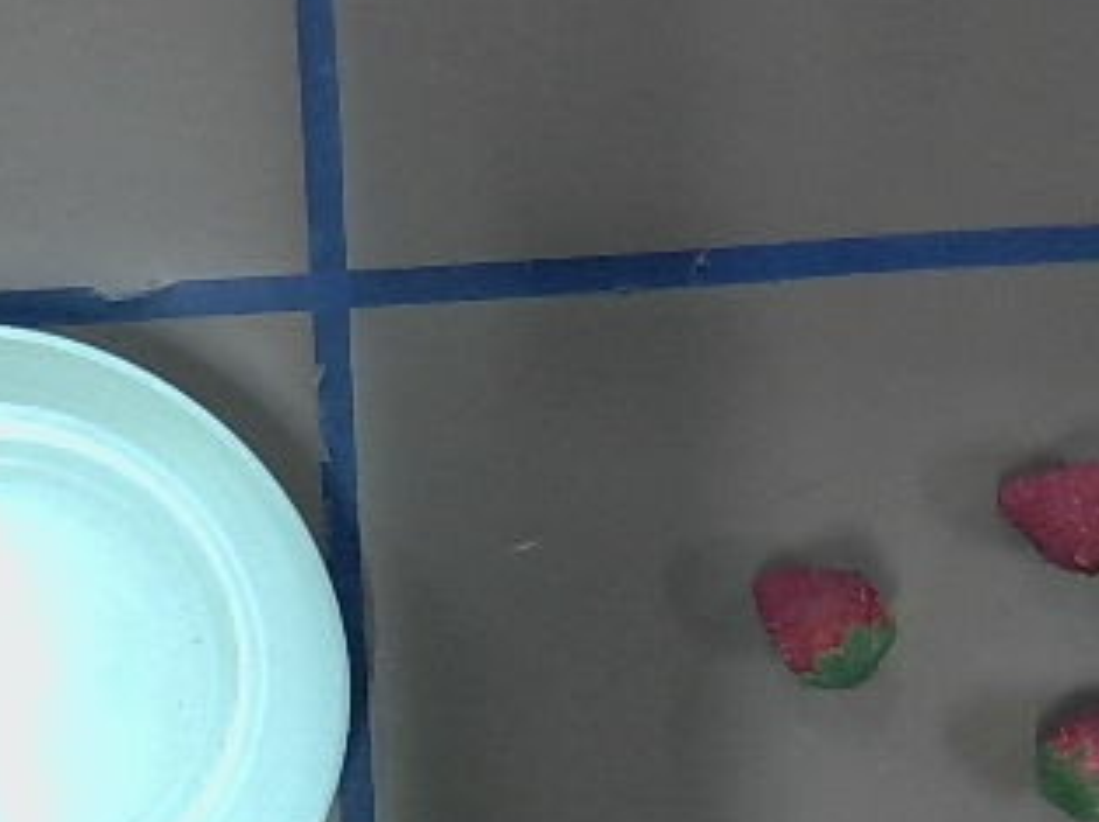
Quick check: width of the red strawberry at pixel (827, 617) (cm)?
2.9 centimeters
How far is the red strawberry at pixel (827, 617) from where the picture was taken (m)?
It's about 0.437 meters away.
